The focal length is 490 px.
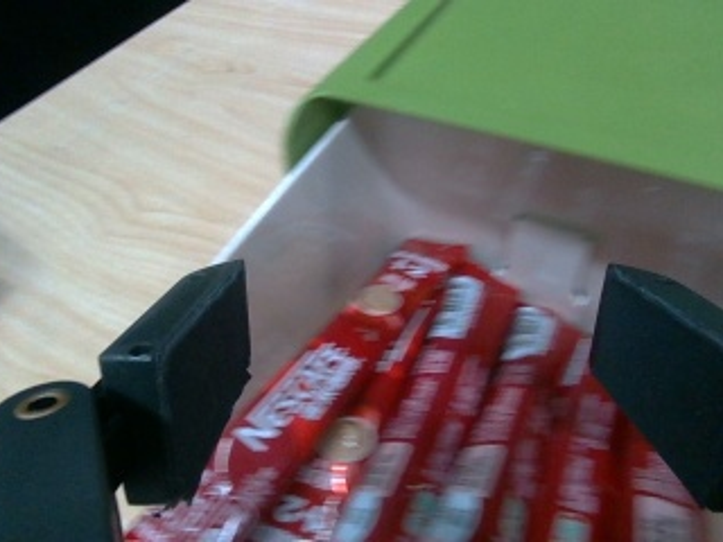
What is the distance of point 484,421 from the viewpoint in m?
0.14

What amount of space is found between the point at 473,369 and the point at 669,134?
0.09 meters

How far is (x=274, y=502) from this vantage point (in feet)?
0.40

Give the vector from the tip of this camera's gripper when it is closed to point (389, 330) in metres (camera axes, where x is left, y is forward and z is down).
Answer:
(0.002, 0.047, 0.013)

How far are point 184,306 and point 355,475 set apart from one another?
75 mm

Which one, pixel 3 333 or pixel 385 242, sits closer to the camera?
pixel 385 242

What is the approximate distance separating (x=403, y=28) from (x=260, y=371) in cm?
12.0

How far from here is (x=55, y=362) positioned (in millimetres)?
254

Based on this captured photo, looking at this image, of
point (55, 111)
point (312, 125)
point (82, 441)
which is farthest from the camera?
point (55, 111)

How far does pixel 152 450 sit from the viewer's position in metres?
0.07

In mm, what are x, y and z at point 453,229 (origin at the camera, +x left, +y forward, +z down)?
(-36, 192, -16)

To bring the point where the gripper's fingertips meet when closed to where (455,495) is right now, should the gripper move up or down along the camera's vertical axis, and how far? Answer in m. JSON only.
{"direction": "down", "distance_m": 0.051}

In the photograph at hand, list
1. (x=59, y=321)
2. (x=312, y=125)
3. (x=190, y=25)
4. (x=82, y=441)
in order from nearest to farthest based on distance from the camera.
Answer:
1. (x=82, y=441)
2. (x=312, y=125)
3. (x=59, y=321)
4. (x=190, y=25)

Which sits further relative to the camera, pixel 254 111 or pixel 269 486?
pixel 254 111

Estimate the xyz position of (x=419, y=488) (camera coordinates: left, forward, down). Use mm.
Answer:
(-15, 126, 56)

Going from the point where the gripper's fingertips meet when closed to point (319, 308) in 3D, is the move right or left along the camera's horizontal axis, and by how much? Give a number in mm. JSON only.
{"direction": "left", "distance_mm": 26}

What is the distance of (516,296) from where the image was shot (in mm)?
187

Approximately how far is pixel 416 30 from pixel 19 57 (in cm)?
110.5

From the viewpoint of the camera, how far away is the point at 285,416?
129 millimetres

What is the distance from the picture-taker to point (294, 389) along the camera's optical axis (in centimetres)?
13.5

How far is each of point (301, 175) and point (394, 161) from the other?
1.68 inches

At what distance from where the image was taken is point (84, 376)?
24.6 centimetres

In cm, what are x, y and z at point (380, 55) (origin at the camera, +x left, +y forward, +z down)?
(-0.6, 15.0, -6.6)

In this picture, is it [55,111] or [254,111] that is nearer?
[254,111]

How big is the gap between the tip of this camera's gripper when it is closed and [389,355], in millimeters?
49

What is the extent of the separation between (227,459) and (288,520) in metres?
0.02

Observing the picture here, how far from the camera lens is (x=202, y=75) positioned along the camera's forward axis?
41.3cm
